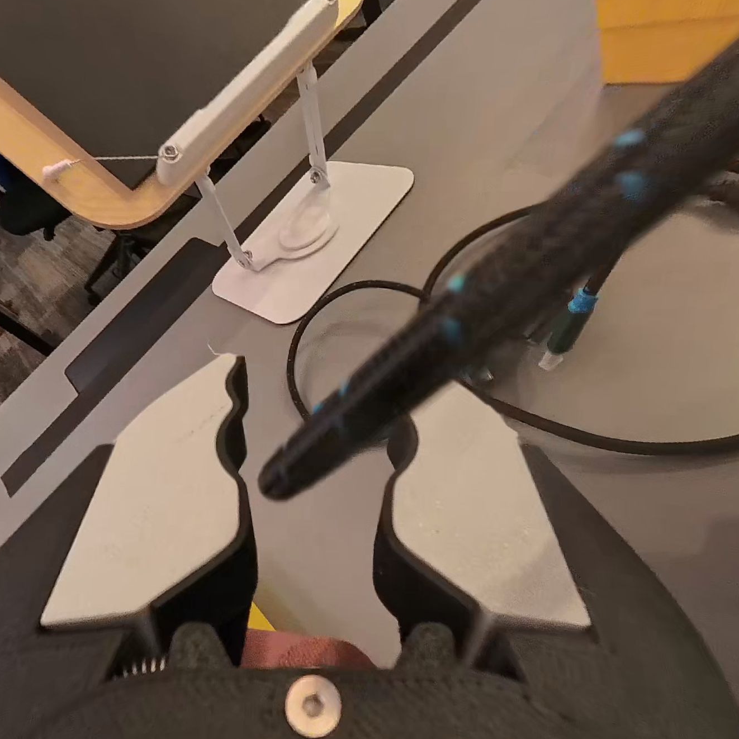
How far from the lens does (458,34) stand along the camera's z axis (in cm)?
64.6

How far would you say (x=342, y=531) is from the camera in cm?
30.9

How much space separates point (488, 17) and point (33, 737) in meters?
0.797

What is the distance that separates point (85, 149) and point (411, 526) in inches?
14.97

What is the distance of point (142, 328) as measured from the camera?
542mm

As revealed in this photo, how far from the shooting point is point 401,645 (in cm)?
25.8

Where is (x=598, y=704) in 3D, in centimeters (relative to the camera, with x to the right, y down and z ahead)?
(2.6, 3.9, 5.4)

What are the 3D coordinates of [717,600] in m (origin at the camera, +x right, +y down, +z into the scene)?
(0.164, 0.113, 0.232)

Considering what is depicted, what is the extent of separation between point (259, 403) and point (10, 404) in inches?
16.57

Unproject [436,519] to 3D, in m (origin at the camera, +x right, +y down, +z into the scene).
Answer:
(0.011, 0.025, 0.076)

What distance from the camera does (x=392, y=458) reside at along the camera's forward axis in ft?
0.377

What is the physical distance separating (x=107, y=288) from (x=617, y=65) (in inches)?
86.82

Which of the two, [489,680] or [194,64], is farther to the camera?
[194,64]

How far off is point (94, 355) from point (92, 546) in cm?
57.6

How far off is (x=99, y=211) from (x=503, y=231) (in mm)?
332

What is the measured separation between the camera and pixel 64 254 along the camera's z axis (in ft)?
8.378

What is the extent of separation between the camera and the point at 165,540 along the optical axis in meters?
0.067

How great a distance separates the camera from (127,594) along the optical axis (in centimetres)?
5.8

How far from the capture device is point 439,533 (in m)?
0.073
